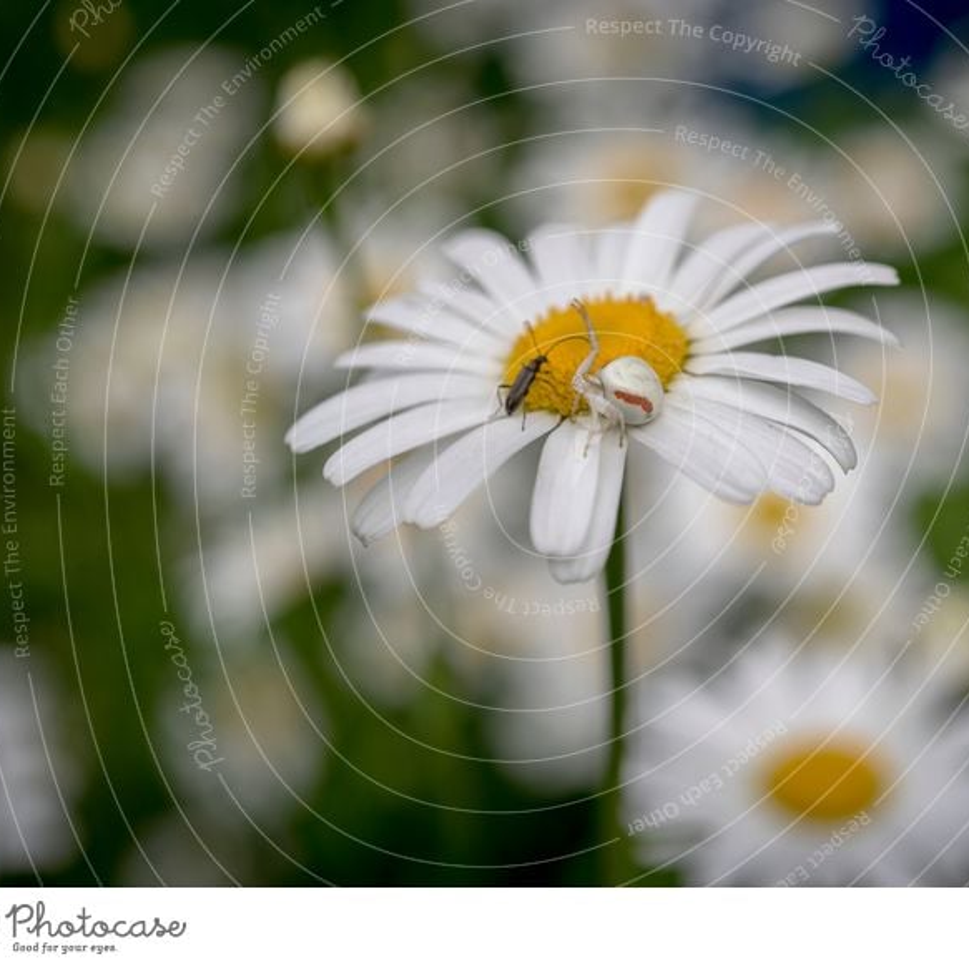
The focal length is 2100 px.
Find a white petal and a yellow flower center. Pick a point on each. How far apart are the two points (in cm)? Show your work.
White petal: pixel (795, 328), depth ≈ 17.4 cm
Yellow flower center: pixel (612, 343), depth ≈ 17.3 cm
Difference in the image plane ≈ 1.5 cm
Depth difference = 17.4 - 17.3 = 0.1 cm
Distance = sqrt(difference in the image plane^2 + depth difference^2) = sqrt(1.5^2 + 0.1^2) = 1.5 cm
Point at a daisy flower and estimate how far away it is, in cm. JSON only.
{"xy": [597, 376], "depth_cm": 16.6}
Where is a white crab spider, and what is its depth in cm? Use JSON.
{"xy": [617, 386], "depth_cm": 16.4}
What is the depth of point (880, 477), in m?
0.203
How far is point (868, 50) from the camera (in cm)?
20.2
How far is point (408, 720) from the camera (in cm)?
19.7
